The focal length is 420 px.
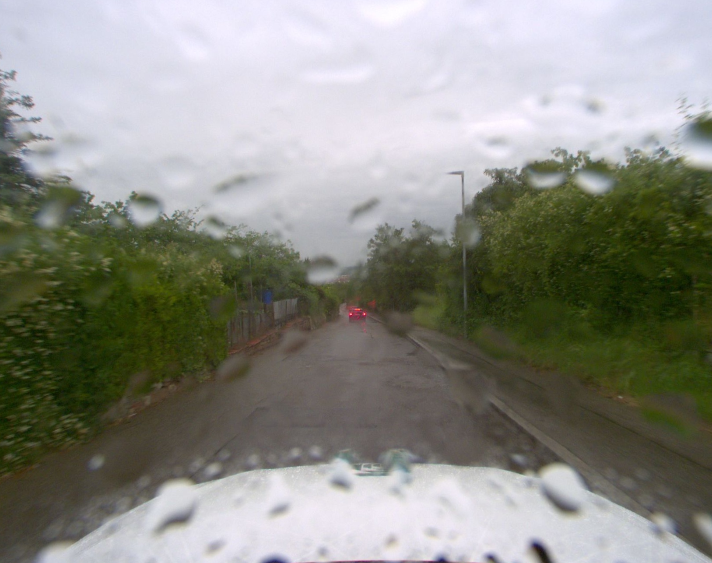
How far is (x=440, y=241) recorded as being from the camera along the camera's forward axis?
3493cm

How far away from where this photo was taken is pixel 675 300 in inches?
237

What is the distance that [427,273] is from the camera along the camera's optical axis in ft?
113

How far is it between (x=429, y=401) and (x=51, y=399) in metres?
4.92

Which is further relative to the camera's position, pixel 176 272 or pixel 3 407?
pixel 176 272

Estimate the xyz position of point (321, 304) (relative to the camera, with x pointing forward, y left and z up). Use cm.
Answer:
(4022, 321, -221)

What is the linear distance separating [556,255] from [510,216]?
3.57 metres

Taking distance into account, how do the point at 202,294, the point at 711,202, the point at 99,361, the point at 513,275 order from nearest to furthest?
1. the point at 99,361
2. the point at 711,202
3. the point at 202,294
4. the point at 513,275

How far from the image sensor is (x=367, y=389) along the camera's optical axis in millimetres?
7600

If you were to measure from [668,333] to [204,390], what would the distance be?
768 centimetres

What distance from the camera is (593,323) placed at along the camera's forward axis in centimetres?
747

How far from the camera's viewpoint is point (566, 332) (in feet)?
25.7

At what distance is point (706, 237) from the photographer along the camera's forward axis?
5545 millimetres

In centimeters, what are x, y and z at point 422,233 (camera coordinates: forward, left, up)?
(3394, -535, 369)

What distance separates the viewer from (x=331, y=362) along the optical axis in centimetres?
1144

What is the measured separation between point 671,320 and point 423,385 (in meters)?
4.14

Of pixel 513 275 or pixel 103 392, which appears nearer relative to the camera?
pixel 103 392

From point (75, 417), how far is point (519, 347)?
8.38m

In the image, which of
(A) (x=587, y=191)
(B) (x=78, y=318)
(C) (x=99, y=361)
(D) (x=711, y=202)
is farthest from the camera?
(A) (x=587, y=191)

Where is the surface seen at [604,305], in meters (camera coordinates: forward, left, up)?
(7.95, -4.73, -0.46)

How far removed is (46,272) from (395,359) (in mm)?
9301

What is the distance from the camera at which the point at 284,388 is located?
25.8 ft

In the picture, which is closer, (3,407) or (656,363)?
(3,407)
